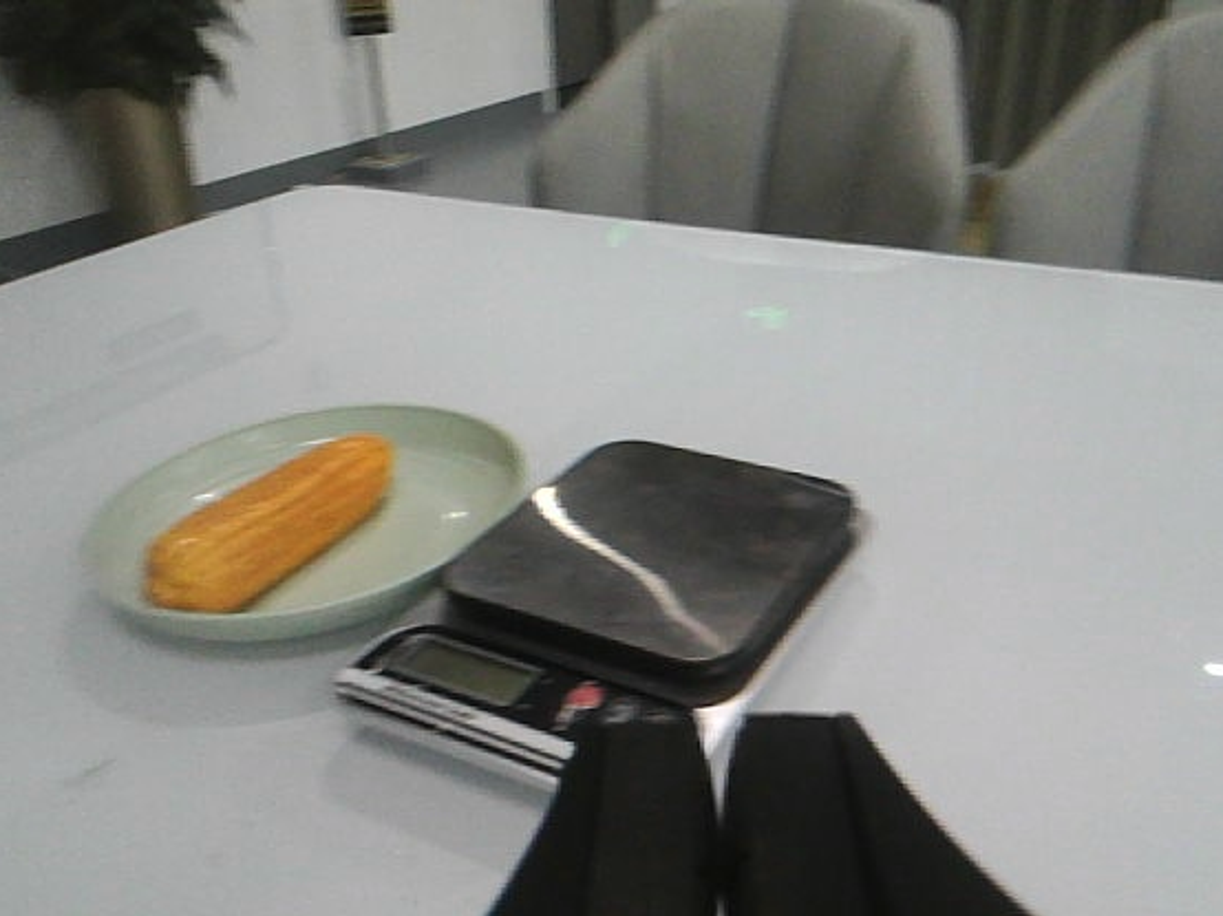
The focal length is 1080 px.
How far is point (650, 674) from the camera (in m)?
0.393
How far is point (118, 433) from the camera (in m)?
0.653
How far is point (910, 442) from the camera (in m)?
0.600
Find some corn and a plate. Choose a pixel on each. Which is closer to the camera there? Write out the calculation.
Corn: pixel (230, 550), depth ~ 45.7 cm
Plate: pixel (458, 480), depth ~ 56.1 cm
Comparison: 45.7 < 56.1
Closer to the camera: corn
